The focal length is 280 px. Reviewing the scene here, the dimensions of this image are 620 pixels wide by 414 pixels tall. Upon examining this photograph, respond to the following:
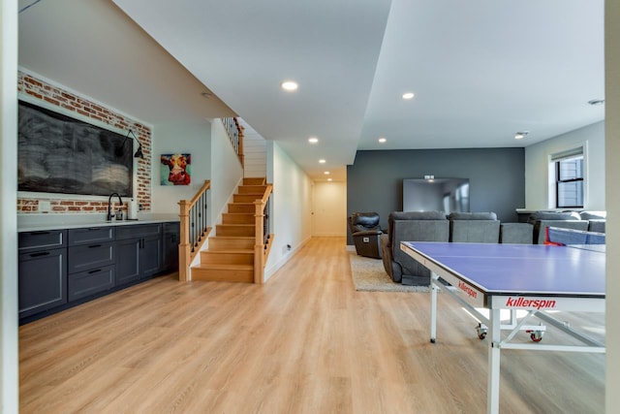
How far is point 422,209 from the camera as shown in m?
6.86

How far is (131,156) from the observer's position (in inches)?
174

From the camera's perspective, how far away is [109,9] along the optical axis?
2059mm

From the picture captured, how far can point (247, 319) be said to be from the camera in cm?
263

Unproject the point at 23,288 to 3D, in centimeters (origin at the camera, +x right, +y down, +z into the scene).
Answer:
(-246, 70, 241)

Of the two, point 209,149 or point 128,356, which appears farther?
point 209,149

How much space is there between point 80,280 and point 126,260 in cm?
61

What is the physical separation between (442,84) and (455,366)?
3.09 m

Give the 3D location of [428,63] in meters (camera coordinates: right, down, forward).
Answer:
(1.23, -1.49, 2.92)

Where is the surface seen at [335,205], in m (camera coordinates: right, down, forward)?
(0.98, -0.07, 10.73)

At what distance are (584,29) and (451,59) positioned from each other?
39.1 inches

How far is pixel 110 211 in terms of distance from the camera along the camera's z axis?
4.03m

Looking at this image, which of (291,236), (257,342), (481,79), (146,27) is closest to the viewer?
(146,27)

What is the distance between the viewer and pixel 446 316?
271 cm

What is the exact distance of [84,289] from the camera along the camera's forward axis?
2994mm

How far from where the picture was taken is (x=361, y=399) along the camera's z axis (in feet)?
4.99

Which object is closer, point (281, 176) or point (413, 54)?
point (413, 54)

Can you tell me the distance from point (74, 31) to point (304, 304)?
10.5ft

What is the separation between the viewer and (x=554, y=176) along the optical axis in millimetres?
6203

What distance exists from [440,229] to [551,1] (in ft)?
8.01

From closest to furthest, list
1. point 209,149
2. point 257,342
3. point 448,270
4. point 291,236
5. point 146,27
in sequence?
point 448,270, point 146,27, point 257,342, point 209,149, point 291,236

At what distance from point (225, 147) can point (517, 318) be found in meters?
4.95
